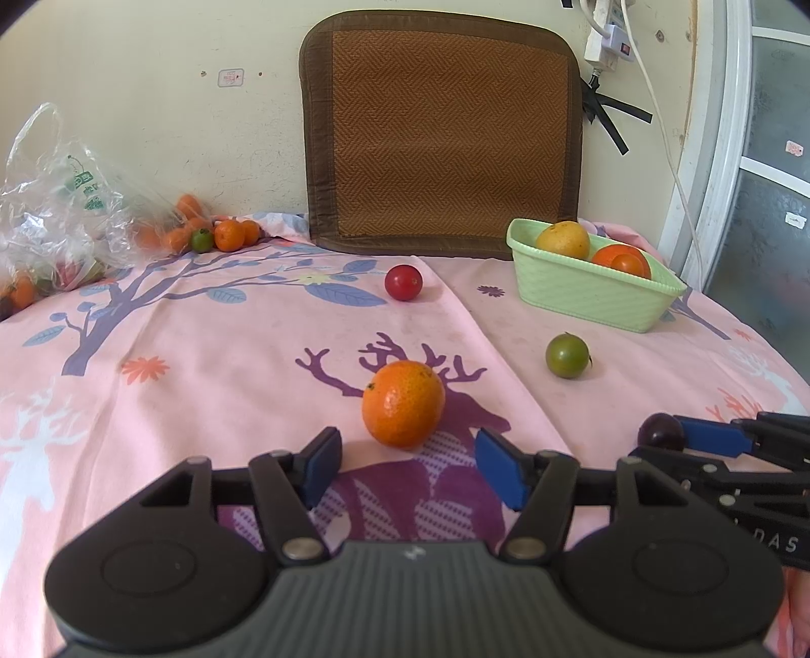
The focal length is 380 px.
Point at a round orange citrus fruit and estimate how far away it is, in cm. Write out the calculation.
Location: (404, 404)
Edges: (388, 446), (416, 361)
Size in the image = sqrt((416 - 388)^2 + (446 - 361)^2) = 89 px
True size ≈ 3.8 cm
Depth = focal length * true size / size in the image = 380 * 3.8 / 89 = 16.2 cm
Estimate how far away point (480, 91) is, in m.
0.405
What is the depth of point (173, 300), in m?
0.261
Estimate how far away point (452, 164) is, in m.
0.452
